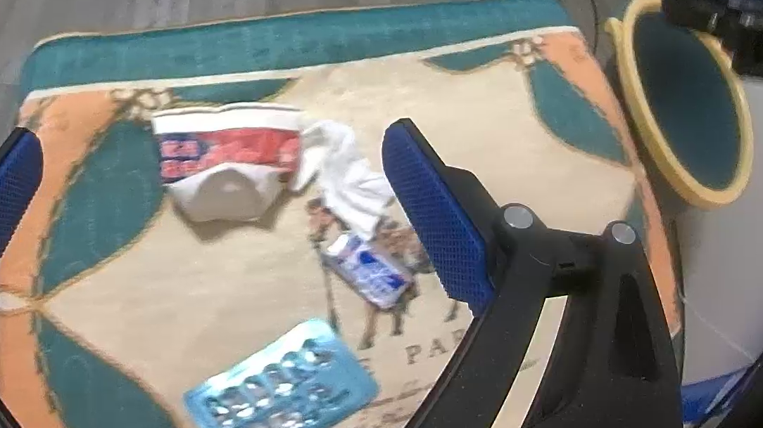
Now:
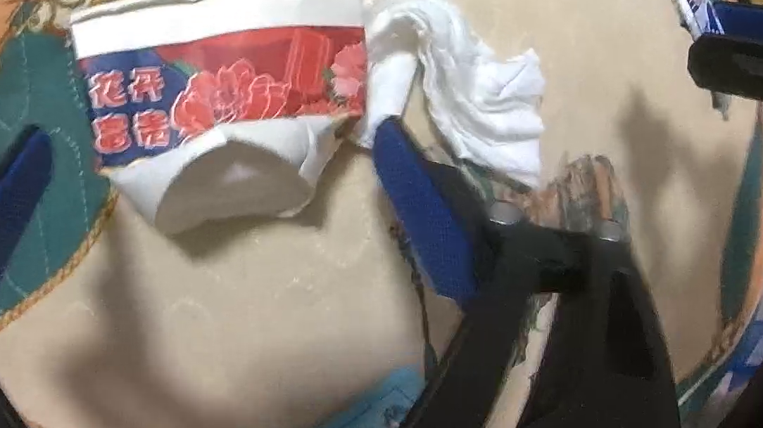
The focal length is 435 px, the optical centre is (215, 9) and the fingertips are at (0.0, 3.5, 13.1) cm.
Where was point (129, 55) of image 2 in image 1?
[183, 134]
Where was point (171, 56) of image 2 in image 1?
[203, 137]
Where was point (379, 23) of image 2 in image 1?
[307, 130]
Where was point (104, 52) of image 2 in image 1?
[170, 132]
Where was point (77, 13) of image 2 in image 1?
[156, 112]
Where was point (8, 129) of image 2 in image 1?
[106, 169]
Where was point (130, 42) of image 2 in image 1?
[184, 129]
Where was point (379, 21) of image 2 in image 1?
[307, 129]
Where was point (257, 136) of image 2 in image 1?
[241, 168]
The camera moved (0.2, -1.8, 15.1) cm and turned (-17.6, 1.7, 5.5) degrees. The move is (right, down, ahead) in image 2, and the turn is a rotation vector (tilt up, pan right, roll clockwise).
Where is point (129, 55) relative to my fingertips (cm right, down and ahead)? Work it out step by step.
In image 1: (183, 134)
Lens distortion: too large to triangulate
Depth ~ 13.8 cm
Right of the camera = (x - centre x) * depth / focal length = (129 - 215) * 13.8 / 435 = -2.7 cm
Down from the camera = (y - centre y) * depth / focal length = (55 - 9) * 13.8 / 435 = 1.5 cm
From the fingertips = (right, down, depth) - fingertips = (-2.7, 1.5, 13.8) - (0.0, 3.5, 13.1) = (-2.7, -2.0, 0.7) cm
Between the fingers? maybe
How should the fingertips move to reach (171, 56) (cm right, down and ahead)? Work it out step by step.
In image 1: (203, 137)
Lens distortion: too large to triangulate
Depth ~ 13.6 cm
Right of the camera = (x - centre x) * depth / focal length = (171 - 215) * 13.6 / 435 = -1.4 cm
Down from the camera = (y - centre y) * depth / focal length = (56 - 9) * 13.6 / 435 = 1.5 cm
From the fingertips = (right, down, depth) - fingertips = (-1.4, 1.5, 13.6) - (0.0, 3.5, 13.1) = (-1.4, -2.0, 0.5) cm
Between the fingers? maybe
